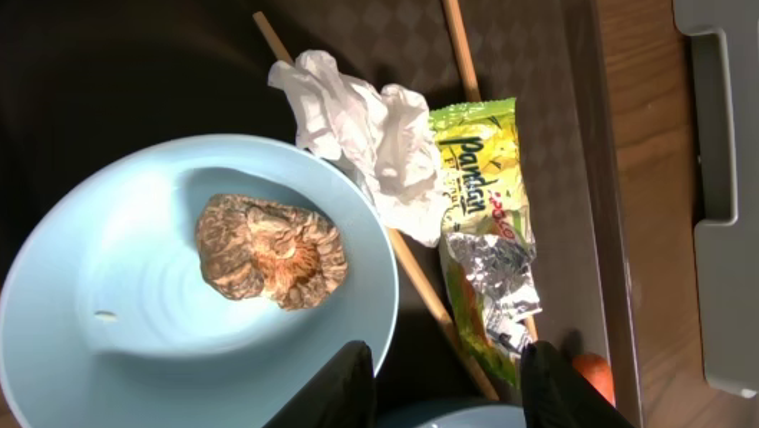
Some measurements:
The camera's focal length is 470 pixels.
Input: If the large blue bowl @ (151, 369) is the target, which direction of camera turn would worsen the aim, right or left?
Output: right
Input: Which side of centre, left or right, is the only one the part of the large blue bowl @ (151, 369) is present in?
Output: left
